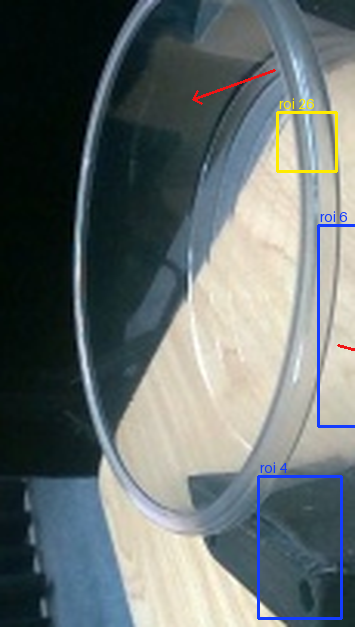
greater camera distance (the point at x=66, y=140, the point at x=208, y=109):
point at x=66, y=140
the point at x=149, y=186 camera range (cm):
12
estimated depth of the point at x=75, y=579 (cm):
204
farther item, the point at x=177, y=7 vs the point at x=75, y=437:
point at x=75, y=437
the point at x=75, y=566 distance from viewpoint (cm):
206
